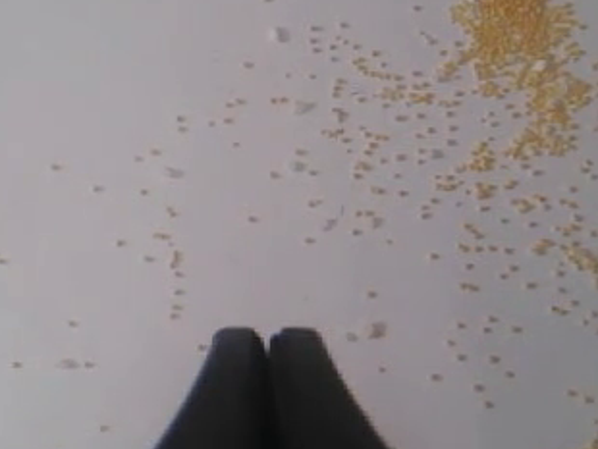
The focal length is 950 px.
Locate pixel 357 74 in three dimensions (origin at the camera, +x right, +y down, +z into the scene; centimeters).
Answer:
(1.6, -4.1, 25.8)

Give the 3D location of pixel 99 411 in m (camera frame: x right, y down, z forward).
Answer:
(-0.052, 0.049, 0.251)

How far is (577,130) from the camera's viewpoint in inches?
10.14

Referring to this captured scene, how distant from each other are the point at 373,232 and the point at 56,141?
8.9 cm

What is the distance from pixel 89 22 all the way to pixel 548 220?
0.136m

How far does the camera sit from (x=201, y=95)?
0.844 ft

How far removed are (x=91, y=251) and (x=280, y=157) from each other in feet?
0.186

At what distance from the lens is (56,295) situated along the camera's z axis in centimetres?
25.3

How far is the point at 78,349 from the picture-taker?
0.826ft

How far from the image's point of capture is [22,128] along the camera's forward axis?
0.839 feet

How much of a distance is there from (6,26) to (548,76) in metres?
0.150

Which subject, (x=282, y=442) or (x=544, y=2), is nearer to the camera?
(x=282, y=442)

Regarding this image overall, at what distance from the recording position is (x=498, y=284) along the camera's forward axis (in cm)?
25.4

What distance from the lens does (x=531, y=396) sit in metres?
0.252

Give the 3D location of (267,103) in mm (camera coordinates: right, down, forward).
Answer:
(-9, -33, 257)

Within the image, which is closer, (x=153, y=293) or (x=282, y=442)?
(x=282, y=442)

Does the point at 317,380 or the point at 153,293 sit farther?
the point at 153,293

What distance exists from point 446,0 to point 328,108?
0.146ft

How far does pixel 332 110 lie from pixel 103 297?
0.080 meters

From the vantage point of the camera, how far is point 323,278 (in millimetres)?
254

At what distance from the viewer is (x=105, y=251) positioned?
254 millimetres
